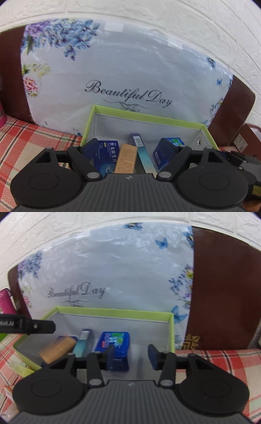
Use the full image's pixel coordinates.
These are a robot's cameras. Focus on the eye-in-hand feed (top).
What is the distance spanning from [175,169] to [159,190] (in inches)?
0.83

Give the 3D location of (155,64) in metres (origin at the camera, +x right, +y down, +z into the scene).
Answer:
(0.047, -0.081, 0.199)

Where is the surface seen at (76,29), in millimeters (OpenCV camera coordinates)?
(-87, -135, 156)

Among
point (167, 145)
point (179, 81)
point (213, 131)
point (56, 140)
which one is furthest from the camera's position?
point (213, 131)

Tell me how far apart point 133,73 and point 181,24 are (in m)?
0.14

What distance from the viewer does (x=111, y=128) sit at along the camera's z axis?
0.27m

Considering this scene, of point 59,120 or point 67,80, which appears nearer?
point 67,80

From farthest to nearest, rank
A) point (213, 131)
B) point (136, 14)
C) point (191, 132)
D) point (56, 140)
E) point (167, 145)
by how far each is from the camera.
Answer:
point (213, 131)
point (191, 132)
point (56, 140)
point (136, 14)
point (167, 145)

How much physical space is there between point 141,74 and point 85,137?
0.467 ft

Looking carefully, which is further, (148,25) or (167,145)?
(148,25)

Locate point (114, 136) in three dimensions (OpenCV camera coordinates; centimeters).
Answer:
(-3.4, 6.1, 28.1)

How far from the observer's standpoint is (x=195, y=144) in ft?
0.96

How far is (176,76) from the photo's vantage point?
0.699ft

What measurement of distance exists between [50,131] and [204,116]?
0.40 m

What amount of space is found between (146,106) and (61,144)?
0.690ft

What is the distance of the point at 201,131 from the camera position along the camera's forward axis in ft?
0.92

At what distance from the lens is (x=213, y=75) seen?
0.21 m

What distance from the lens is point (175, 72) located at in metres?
0.21

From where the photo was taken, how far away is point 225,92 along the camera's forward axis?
0.24m

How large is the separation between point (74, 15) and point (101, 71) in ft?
0.43

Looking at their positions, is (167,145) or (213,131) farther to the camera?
(213,131)

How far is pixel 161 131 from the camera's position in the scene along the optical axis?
277mm

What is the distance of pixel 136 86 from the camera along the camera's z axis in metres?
0.22
